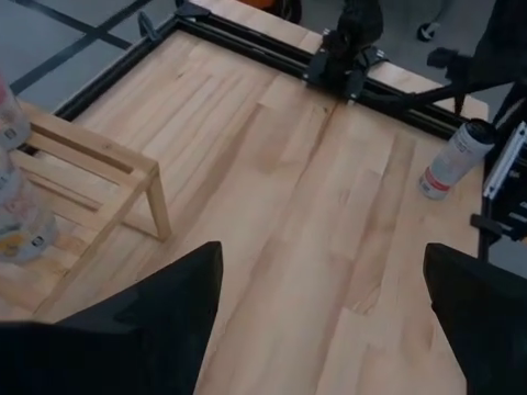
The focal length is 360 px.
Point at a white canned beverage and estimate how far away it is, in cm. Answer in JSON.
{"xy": [472, 142], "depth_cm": 53.9}
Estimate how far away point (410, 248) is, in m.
0.596
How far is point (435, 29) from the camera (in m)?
2.551
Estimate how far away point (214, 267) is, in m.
0.095
